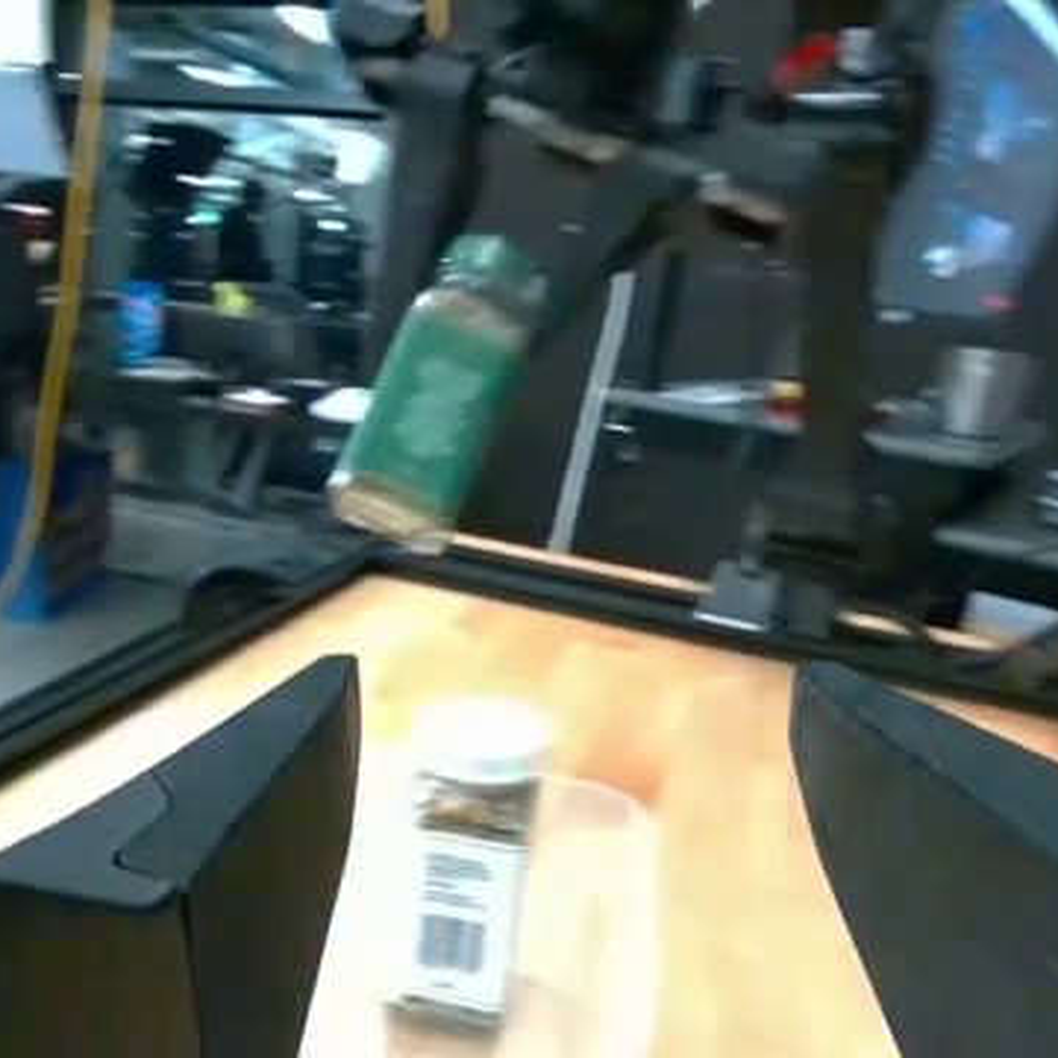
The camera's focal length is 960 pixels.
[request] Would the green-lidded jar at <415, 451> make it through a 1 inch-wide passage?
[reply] no
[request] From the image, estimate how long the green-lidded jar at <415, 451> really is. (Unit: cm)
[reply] 11.2
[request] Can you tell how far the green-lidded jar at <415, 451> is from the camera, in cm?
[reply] 32.7
